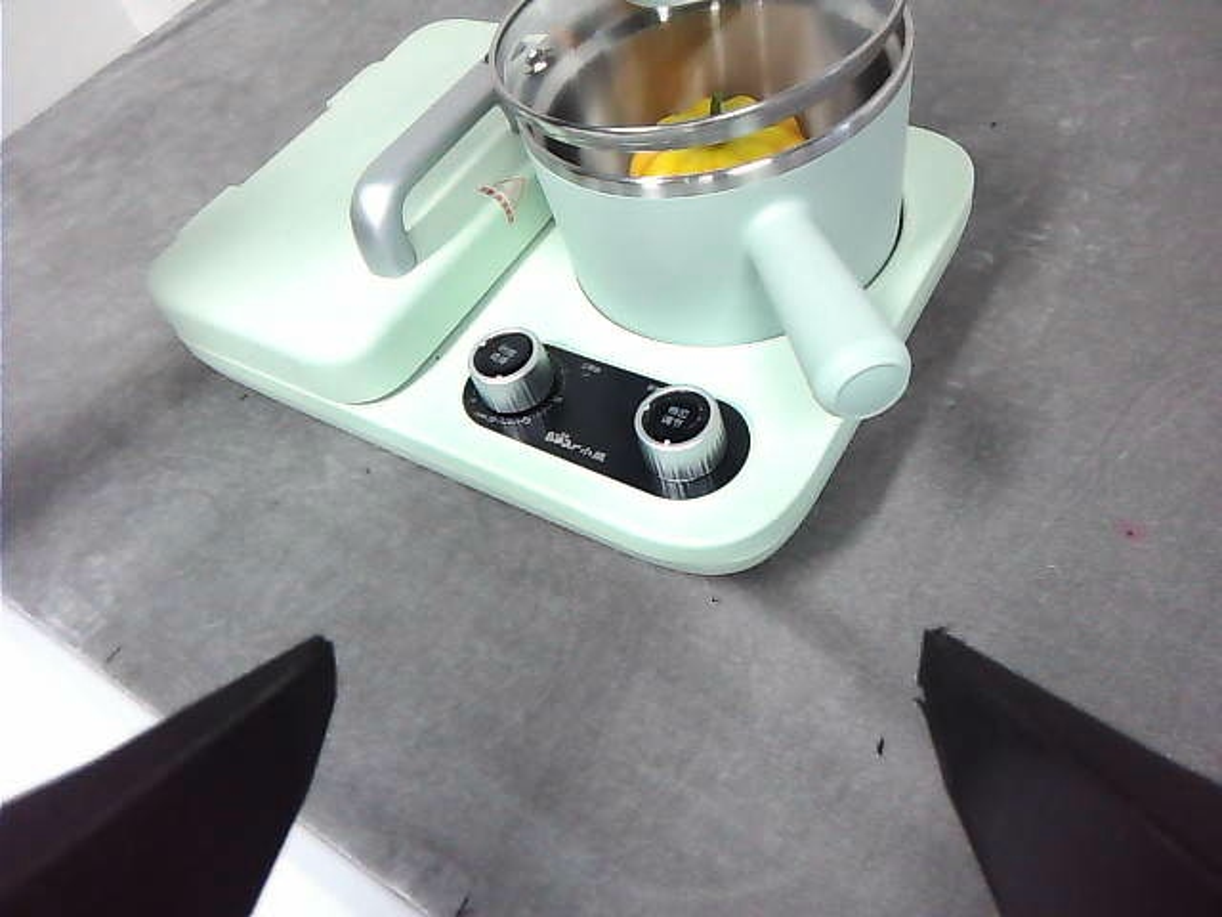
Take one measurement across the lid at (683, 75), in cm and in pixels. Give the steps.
Actual size ≈ 14.4 cm
Edges: (495, 75), (856, 75)
Apparent size = 856 − 495 = 361 px
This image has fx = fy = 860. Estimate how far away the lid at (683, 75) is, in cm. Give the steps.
Distance from the camera = focal length × actual size ÷ apparent size = 860 × 14.4 ÷ 361 = 34.3 cm
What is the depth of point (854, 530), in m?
0.363
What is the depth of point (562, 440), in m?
0.352
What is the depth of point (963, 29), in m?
0.558
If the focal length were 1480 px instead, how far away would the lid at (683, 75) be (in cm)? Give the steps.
Distance from the camera = focal length × actual size ÷ apparent size = 1480 × 14.4 ÷ 361 = 59.0 cm
